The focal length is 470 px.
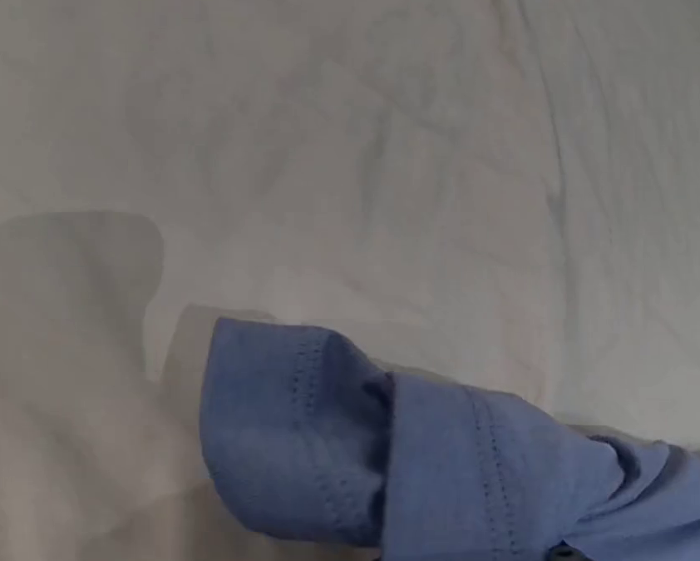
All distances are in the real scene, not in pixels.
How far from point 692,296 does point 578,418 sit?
14.0 cm

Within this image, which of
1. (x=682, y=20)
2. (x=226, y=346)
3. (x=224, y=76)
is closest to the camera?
(x=226, y=346)

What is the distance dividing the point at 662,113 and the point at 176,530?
1.193ft

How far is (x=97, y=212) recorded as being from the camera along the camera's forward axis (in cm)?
12.0

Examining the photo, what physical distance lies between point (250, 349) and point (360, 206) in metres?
0.066

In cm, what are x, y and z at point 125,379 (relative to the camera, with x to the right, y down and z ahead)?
(-5.9, 2.4, 11.4)

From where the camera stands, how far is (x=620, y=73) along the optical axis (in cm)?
25.8

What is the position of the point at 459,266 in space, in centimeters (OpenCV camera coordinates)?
(3.8, -0.5, 16.4)

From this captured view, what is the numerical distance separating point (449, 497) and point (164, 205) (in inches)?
4.12

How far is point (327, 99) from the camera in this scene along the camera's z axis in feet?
0.517

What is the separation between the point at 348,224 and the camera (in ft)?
0.493

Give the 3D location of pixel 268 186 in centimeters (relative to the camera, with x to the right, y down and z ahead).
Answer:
(-2.5, -2.8, 14.2)

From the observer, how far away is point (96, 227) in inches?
4.69

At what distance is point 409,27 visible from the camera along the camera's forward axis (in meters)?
0.182

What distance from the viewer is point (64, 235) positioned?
4.52 inches

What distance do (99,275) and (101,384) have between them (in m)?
0.027

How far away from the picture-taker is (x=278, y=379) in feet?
0.342

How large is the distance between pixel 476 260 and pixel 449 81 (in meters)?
0.078

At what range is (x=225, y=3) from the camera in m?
0.150

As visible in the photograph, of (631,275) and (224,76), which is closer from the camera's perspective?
(224,76)

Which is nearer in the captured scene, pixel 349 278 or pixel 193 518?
pixel 193 518

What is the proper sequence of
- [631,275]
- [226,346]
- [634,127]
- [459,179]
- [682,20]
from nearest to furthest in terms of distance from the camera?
[226,346] → [459,179] → [631,275] → [634,127] → [682,20]
